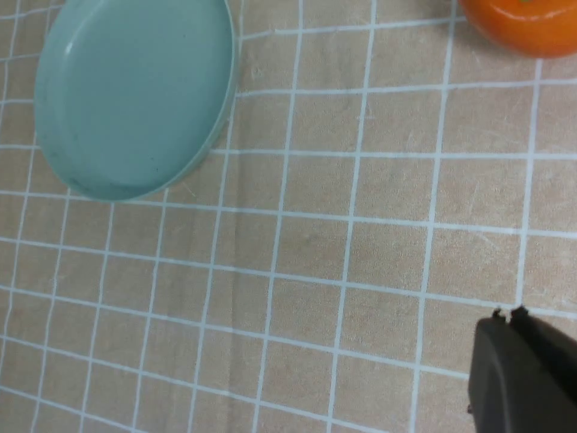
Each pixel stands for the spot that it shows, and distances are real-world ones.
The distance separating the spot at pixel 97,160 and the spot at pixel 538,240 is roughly 12 inches.
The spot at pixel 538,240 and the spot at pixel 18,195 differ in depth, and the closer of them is the spot at pixel 538,240.
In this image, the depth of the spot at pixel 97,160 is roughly 17 inches.
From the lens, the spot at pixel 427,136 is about 12 inches away.
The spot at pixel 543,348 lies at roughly 4 inches from the camera.
